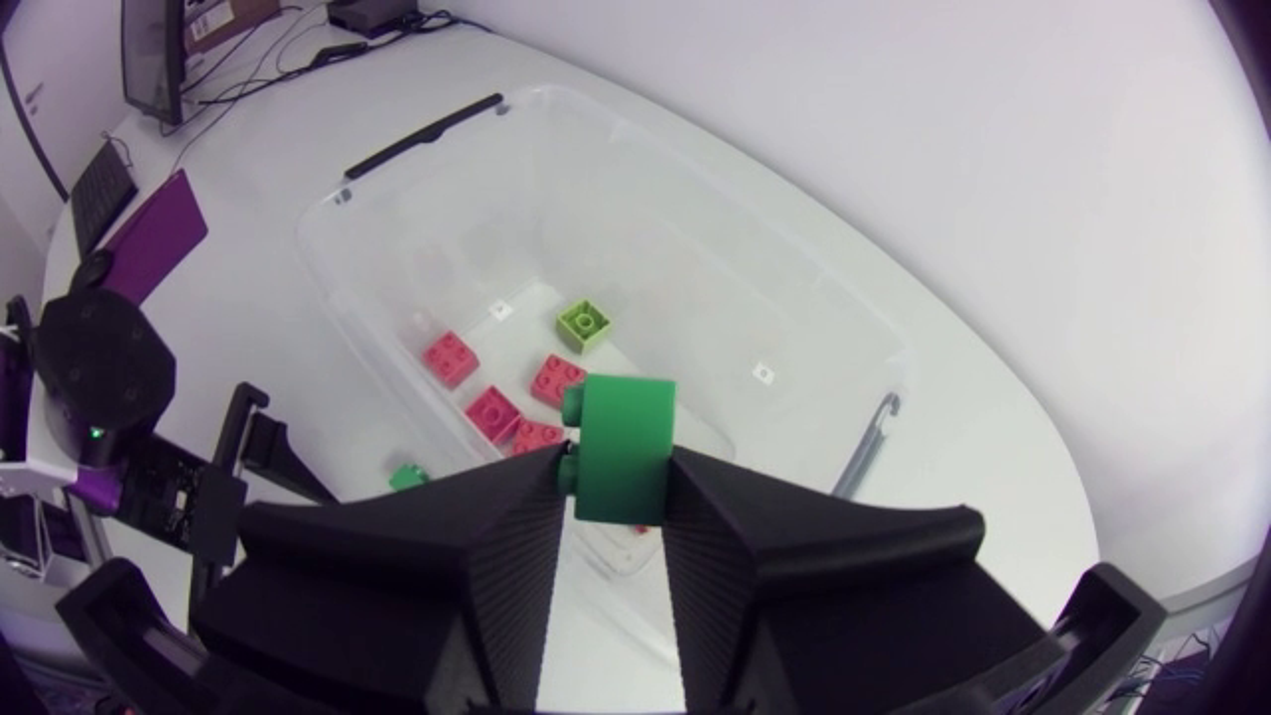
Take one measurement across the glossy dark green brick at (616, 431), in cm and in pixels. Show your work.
Real size ≈ 3.2 cm
Endpoints: (610, 522), (620, 375)
Size in pixels = √((620 − 610)² + (522 − 375)²) = 147 px
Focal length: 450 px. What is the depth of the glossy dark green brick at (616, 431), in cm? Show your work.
Distance = focal length × real size ÷ size in pixels = 450 × 3.2 ÷ 147 = 9.8 cm
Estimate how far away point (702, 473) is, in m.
0.07
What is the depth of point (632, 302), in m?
0.32
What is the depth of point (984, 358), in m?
0.43
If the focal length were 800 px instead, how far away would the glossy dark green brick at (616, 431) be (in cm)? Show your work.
Distance = focal length × real size ÷ size in pixels = 800 × 3.2 ÷ 147 = 17.4 cm
